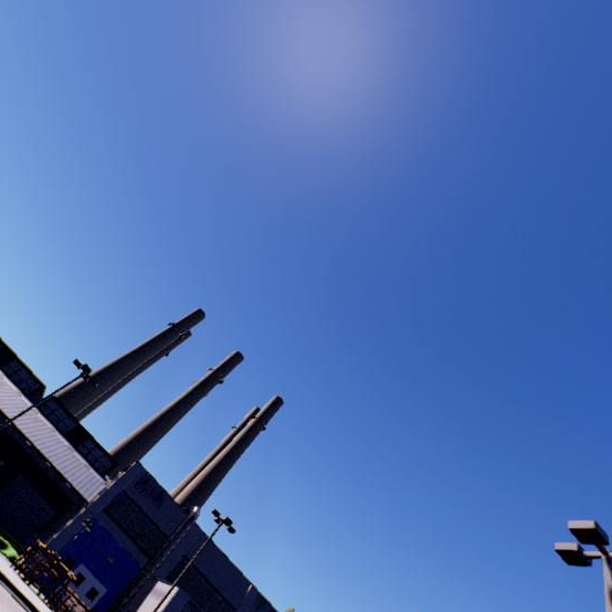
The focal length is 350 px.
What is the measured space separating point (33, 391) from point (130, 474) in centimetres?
1726

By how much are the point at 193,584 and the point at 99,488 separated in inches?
508

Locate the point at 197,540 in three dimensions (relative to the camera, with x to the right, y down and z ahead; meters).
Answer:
(-10.11, 21.94, 31.72)

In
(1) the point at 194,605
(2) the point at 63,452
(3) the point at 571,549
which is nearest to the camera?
(3) the point at 571,549

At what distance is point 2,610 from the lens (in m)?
12.5

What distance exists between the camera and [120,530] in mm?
29087

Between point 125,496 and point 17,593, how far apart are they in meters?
14.7

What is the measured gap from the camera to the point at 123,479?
30.7 meters

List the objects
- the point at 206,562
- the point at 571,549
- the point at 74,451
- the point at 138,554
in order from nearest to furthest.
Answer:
1. the point at 571,549
2. the point at 138,554
3. the point at 206,562
4. the point at 74,451

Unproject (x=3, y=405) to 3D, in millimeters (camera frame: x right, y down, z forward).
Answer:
(-26582, 8963, 30509)

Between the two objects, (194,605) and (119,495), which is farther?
(119,495)

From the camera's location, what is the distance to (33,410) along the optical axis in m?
35.2

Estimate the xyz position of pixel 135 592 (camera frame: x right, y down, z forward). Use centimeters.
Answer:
(-1351, 2281, 2683)

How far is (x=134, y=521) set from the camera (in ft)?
98.3

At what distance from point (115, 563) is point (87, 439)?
1586 centimetres

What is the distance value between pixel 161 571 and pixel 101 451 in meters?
16.4

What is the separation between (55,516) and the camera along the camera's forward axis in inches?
1283

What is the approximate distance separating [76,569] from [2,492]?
1177cm

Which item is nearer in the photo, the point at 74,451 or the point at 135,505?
the point at 135,505

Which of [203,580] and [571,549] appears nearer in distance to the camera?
[571,549]

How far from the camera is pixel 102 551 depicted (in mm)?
27787

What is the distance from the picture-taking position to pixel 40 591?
68.3ft

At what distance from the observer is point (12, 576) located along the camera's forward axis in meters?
18.0
